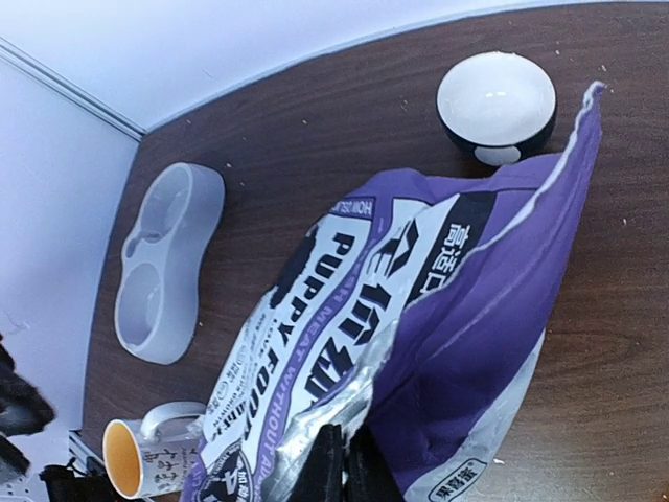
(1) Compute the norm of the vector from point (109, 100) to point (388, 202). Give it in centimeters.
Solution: Just about 80.1 centimeters.
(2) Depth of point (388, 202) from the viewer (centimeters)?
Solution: About 16.5 centimeters.
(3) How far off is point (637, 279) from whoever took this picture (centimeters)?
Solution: Depth: 22.7 centimeters.
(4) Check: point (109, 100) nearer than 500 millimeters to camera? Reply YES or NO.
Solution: NO
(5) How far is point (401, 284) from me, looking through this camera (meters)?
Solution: I'd say 0.122 meters.
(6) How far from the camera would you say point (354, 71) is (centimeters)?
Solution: 45.5 centimeters, roughly.
